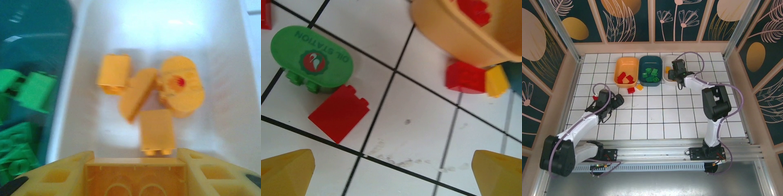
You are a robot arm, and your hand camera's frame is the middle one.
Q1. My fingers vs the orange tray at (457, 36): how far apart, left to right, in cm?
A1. right 7.2 centimeters

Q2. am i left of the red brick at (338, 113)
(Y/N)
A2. N

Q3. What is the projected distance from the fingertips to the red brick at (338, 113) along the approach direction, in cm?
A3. approx. 4.2 centimeters

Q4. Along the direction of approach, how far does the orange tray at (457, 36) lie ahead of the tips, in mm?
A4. approx. 123 millimeters

